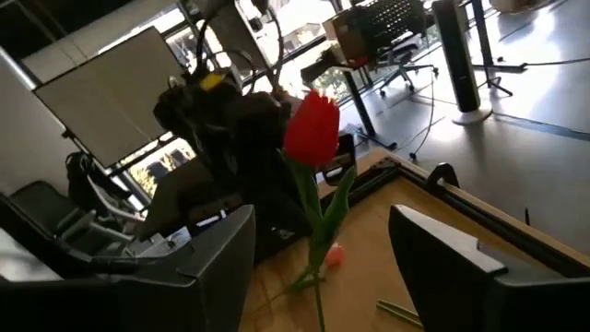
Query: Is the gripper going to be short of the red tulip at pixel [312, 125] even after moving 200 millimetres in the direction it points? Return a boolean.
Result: False
